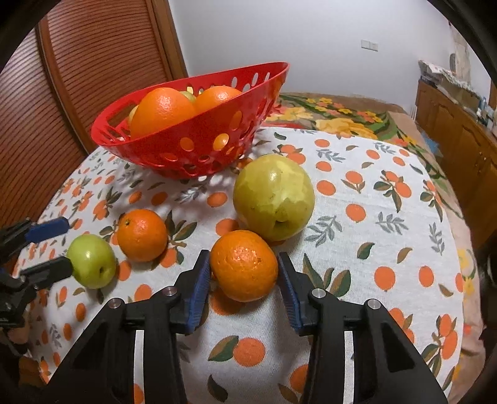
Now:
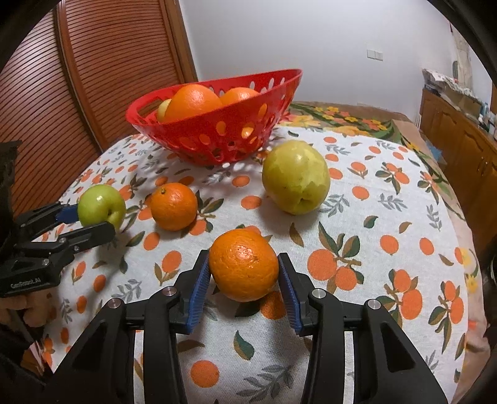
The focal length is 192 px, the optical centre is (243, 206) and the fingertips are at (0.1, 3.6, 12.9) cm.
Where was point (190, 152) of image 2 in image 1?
[159, 168]
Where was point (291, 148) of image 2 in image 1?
[263, 161]
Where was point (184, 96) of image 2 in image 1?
[149, 104]
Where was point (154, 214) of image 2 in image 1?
[121, 247]
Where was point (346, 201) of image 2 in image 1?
[338, 225]
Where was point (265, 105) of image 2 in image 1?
[240, 112]
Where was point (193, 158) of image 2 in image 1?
[165, 173]
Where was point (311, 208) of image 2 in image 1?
[291, 234]
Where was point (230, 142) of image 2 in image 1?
[201, 156]
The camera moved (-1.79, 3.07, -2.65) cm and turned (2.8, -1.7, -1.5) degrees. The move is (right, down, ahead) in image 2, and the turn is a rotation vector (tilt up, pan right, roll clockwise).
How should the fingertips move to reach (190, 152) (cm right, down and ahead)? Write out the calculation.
Match in image 1: (159, 168)
Lens distortion: small
With the camera's turn undone = (159, 168) rotated by (-2.8, 1.7, 1.5) degrees = (167, 176)
Shift in y = 176 − 152 = 24 px
Pixels from centre = 176 − 206 = -30 px
Depth = (focal length × move down − pixels from centre × move ahead) / shift = (192 × 3.07 − (-30) × (-2.65)) / 24 = (589.44 − 79.5) / 24 = 509.94 / 24 = 21.2 cm
Right of the camera ≈ -6.2 cm
Down from the camera ≈ -6.3 cm
From the fingertips = (right, down, depth) − fingertips = (-6.2, -6.3, 21.2) − (0.1, 3.6, 12.9) = (-6.3, -9.9, 8.3) cm
Would the fingertips close on that exact spot? no
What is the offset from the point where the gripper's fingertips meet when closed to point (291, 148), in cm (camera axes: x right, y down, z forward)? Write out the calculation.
Match in image 1: (263, 161)
Lens distortion: too large to triangulate
Depth ≈ 14.8 cm
Right of the camera ≈ 3.9 cm
Down from the camera ≈ -4.7 cm
From the fingertips = (right, down, depth) − fingertips = (3.9, -4.7, 14.8) − (0.1, 3.6, 12.9) = (3.8, -8.3, 1.9) cm
Would the fingertips close on that exact spot? no
